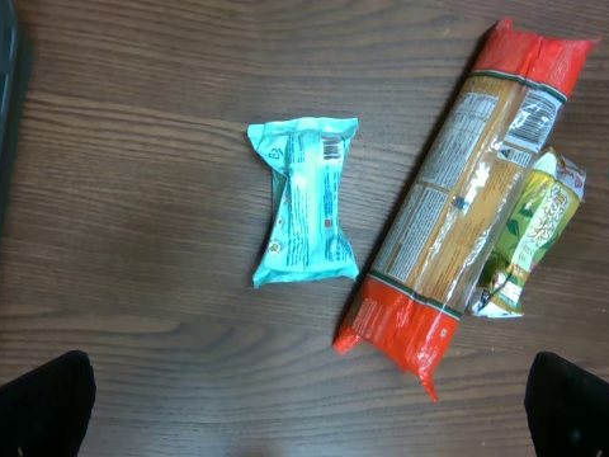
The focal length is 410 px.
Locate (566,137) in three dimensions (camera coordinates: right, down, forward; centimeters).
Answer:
(23.3, -8.1, 36.4)

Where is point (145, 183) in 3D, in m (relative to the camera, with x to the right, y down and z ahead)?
(-0.124, -0.035, 0.321)

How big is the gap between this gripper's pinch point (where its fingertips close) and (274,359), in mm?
252

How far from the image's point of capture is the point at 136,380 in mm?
323

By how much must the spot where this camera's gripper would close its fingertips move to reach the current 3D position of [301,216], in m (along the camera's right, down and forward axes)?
(-0.001, -0.043, 0.207)

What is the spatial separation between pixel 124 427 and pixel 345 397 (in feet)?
0.585

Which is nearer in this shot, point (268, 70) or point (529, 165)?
point (529, 165)

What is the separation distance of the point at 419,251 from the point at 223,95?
0.637 feet

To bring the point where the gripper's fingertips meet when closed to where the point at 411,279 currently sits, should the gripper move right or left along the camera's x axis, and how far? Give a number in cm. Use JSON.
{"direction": "right", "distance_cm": 7.9}

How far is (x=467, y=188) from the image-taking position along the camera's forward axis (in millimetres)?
305

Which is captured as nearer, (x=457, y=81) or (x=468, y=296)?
(x=468, y=296)

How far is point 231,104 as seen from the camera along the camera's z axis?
328mm

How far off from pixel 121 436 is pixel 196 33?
1.061ft

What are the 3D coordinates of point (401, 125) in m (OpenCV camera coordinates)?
(0.081, -0.087, 0.345)

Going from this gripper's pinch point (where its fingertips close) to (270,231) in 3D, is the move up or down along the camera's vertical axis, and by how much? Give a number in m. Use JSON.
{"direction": "up", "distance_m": 0.031}

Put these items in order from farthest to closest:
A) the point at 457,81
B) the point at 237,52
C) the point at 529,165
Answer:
the point at 457,81 > the point at 237,52 > the point at 529,165

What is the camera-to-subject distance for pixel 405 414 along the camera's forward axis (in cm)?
35.0

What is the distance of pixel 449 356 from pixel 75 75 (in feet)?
1.244

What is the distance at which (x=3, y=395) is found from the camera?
71 millimetres

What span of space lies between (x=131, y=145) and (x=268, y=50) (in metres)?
0.132

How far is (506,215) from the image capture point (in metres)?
0.308

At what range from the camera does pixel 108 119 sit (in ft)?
1.041

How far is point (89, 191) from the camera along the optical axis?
1.039ft

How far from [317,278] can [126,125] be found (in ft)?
0.624

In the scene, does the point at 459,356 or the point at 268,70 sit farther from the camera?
the point at 459,356

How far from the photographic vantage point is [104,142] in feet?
1.041

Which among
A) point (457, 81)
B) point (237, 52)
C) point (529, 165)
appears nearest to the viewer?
point (529, 165)
